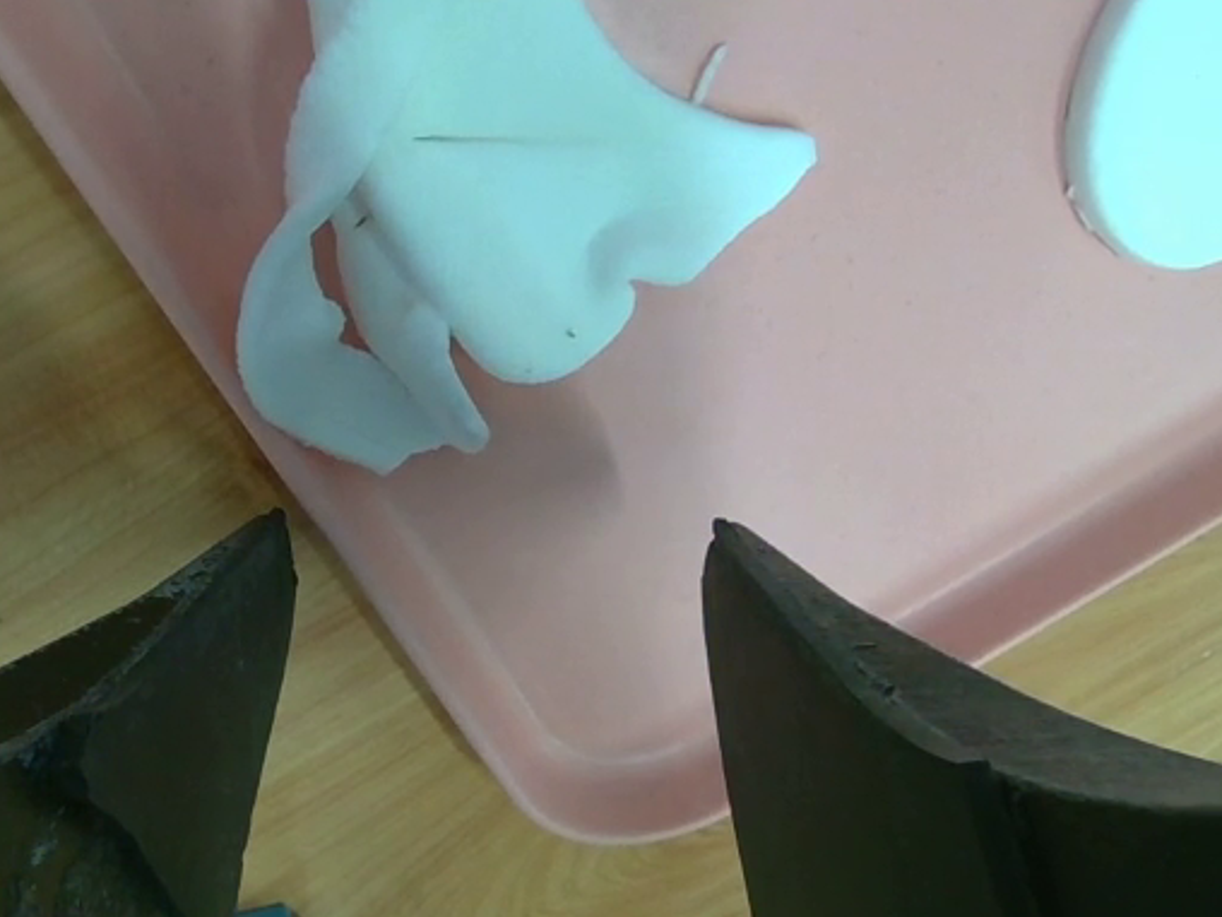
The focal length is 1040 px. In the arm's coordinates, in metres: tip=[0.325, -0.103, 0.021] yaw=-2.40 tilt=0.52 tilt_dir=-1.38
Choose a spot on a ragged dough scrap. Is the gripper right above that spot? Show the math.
Ragged dough scrap: pixel (520, 184)
Going straight down, the gripper lands at: (475, 498)
Offset right in the image ≈ 0.003 m
Offset up in the image ≈ 0.050 m
Image right, in the arm's axes = (cos(yaw), sin(yaw)) = (cos(-2.40), sin(-2.40)) = (-0.737, -0.675)
Image up, in the arm's axes = (-sin(yaw), cos(yaw)) = (0.675, -0.737)
Move = offset right · image right + offset up · image up = 0.003 · (-0.737, -0.675) + 0.050 · (0.675, -0.737) = (0.032, -0.039) m
New position = tip + move = (0.325, -0.103) + (0.032, -0.039) = (0.357, -0.142) m
Distance to move = √(0.032² + (-0.039)²) = 0.050 m
Lined up (within 0.02 m)? 0.050 ≥ 0.02, so no
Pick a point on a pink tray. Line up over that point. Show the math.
Pink tray: pixel (980, 407)
Going straight down, the gripper lands at: (475, 498)
Offset right in the image ≈ 0.094 m
Offset up in the image ≈ 0.003 m
Image right, in the arm's axes = (cos(yaw), sin(yaw)) = (cos(-2.40), sin(-2.40)) = (-0.737, -0.675)
Image up, in the arm's axes = (-sin(yaw), cos(yaw)) = (0.675, -0.737)
Move = offset right · image right + offset up · image up = 0.094 · (-0.737, -0.675) + 0.003 · (0.675, -0.737) = (-0.067, -0.066) m
New position = tip + move = (0.325, -0.103) + (-0.067, -0.066) = (0.258, -0.169) m
Distance to move = √((-0.067)² + (-0.066)²) = 0.094 m
Lined up before moving (within 0.02 m)? 0.094 ≥ 0.02, so no
